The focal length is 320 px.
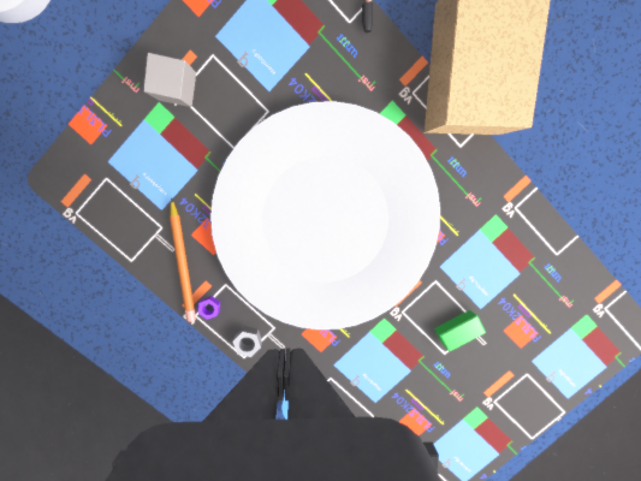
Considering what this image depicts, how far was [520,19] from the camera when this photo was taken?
25.9cm

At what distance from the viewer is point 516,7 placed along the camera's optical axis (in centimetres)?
25.7

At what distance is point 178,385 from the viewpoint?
1.138 ft

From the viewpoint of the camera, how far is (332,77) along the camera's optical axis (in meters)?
0.299

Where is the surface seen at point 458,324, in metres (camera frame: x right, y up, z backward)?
(0.143, -0.087, -0.340)

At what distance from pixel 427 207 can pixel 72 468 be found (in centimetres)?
59.9

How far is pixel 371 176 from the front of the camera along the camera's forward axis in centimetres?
31.5

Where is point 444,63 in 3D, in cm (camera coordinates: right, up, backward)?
(10.4, 15.0, -27.4)

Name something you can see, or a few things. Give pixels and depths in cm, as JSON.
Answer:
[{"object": "box", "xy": [487, 53], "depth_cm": 26.2}, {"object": "plug", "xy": [367, 11], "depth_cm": 28.2}, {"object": "plate", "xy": [325, 215], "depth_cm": 31.8}, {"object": "block", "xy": [460, 330], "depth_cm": 33.9}, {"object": "cube", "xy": [170, 79], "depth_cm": 26.0}, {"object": "nut", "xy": [244, 348], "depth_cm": 33.5}]

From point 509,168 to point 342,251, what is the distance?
7.28 inches

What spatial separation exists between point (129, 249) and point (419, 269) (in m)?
0.294

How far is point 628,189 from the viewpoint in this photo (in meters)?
0.343

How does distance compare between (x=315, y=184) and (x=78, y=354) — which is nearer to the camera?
(x=315, y=184)

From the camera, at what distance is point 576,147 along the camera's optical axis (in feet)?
1.085

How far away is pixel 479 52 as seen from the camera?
0.261 metres

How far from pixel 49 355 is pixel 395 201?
0.642 metres

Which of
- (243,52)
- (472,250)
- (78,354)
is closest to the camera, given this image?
(243,52)
